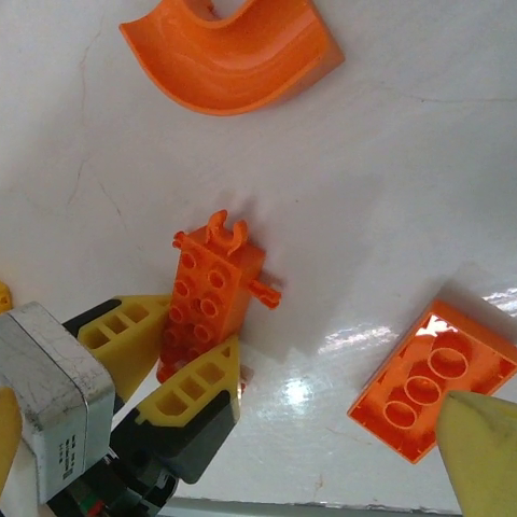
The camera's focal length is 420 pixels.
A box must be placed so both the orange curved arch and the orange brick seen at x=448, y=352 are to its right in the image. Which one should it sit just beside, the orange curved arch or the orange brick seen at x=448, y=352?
the orange curved arch

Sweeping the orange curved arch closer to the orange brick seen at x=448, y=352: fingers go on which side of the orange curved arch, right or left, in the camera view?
left

